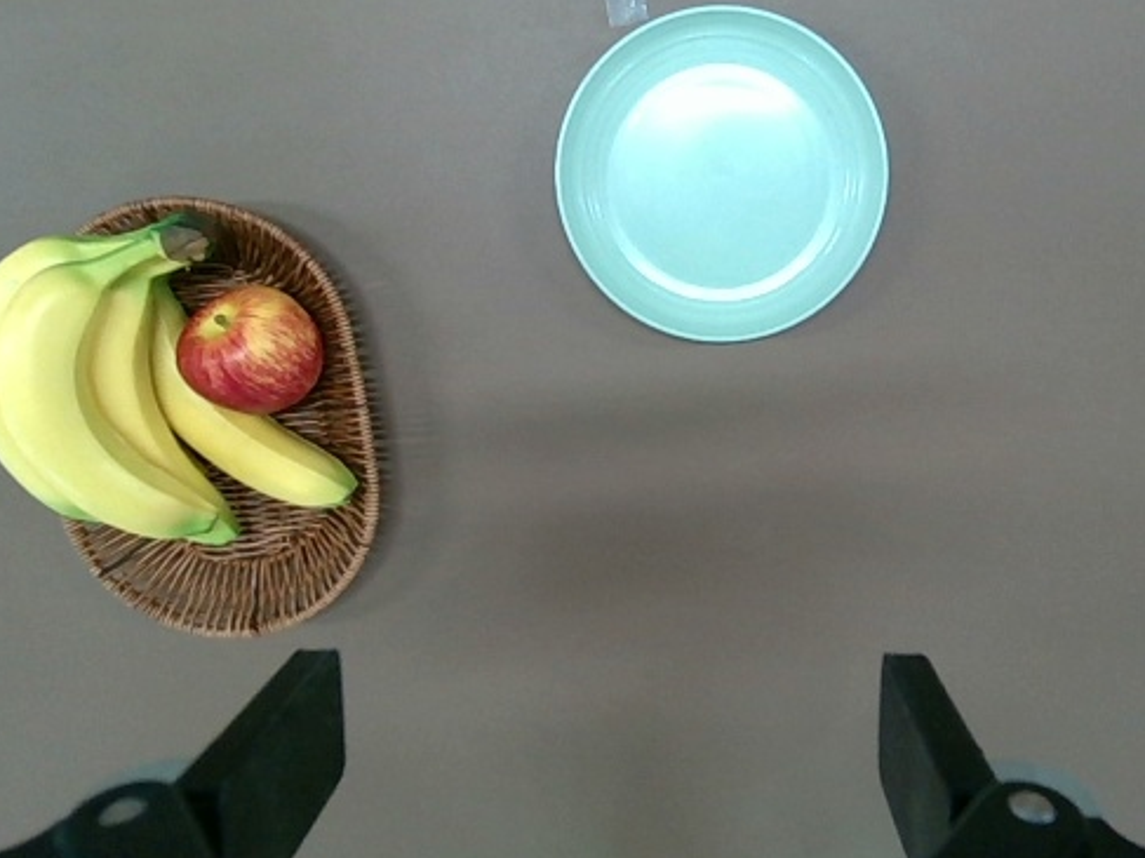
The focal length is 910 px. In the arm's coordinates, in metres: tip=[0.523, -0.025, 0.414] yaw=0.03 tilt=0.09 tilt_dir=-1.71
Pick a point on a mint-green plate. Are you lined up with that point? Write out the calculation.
Mint-green plate: pixel (720, 153)
Spot straight below the gripper: (666, 311)
Gap right in the image ≈ 0.035 m
Gap up in the image ≈ 0.094 m
Image right, in the arm's axes = (cos(yaw), sin(yaw)) = (cos(0.03), sin(0.03)) = (1.000, 0.030)
Image up, in the arm's axes = (-sin(yaw), cos(yaw)) = (-0.030, 1.000)
Move = gap right * image right + gap up * image up = 0.035 * (1.000, 0.030) + 0.094 * (-0.030, 1.000) = (0.032, 0.095) m
Target = tip + move = (0.523, -0.025) + (0.032, 0.095) = (0.555, 0.070) m
Length of the move = sqrt(0.032^2 + 0.095^2) = 0.100 m
Lined up (within 0.02 m)? 0.100 >= 0.02, so no
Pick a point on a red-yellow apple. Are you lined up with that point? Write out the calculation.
Red-yellow apple: pixel (250, 351)
Spot straight below the gripper: (666, 311)
Gap right in the image ≈ -0.239 m
Gap up in the image ≈ -0.013 m
Image right, in the arm's axes = (cos(yaw), sin(yaw)) = (cos(0.03), sin(0.03)) = (1.000, 0.030)
Image up, in the arm's axes = (-sin(yaw), cos(yaw)) = (-0.030, 1.000)
Move = gap right * image right + gap up * image up = -0.239 * (1.000, 0.030) + (-0.013) * (-0.030, 1.000) = (-0.239, -0.020) m
Target = tip + move = (0.523, -0.025) + (-0.239, -0.020) = (0.284, -0.045) m
Length of the move = sqrt((-0.239)^2 + (-0.020)^2) = 0.240 m
Lined up (within 0.02 m)? 0.240 >= 0.02, so no
